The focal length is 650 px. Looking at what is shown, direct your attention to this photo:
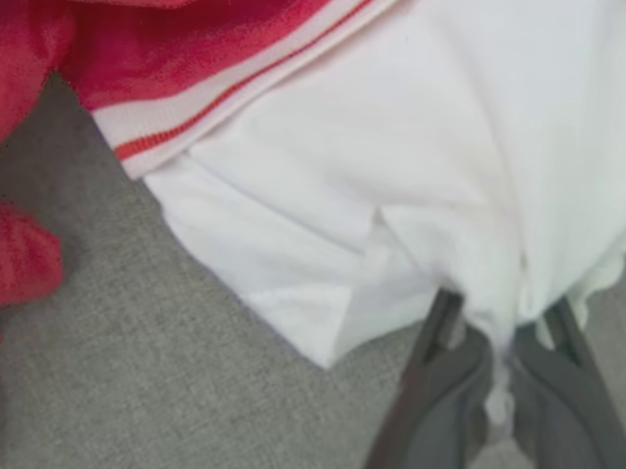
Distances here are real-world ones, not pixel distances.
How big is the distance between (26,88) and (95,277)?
5.1cm

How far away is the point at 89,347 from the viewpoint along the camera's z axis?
183 millimetres

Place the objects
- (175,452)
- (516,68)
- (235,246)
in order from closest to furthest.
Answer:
(516,68)
(235,246)
(175,452)

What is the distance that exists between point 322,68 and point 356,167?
0.90 inches

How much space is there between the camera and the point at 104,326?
0.183m

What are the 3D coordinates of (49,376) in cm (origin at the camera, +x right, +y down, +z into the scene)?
(-6.5, 3.6, 18.6)

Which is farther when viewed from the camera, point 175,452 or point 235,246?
point 175,452

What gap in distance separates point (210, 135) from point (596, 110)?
84mm

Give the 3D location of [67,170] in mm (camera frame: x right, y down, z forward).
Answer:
(-60, -16, 182)

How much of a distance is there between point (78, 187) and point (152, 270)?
0.028 m

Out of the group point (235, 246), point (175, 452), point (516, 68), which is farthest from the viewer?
point (175, 452)

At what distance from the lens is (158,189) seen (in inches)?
6.19

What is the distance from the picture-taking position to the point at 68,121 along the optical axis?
182mm

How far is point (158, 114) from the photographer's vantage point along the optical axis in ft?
0.519

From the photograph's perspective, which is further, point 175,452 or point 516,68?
point 175,452

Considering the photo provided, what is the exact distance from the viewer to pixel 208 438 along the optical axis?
0.589 ft

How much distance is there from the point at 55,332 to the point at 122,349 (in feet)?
0.057

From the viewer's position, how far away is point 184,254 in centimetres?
17.9

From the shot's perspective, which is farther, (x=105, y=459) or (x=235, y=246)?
(x=105, y=459)

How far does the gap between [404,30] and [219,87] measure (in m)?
0.044

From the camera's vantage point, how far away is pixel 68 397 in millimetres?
185

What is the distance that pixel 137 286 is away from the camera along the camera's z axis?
18.1 centimetres

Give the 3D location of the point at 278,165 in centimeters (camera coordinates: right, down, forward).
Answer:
(-0.7, -1.5, 14.4)
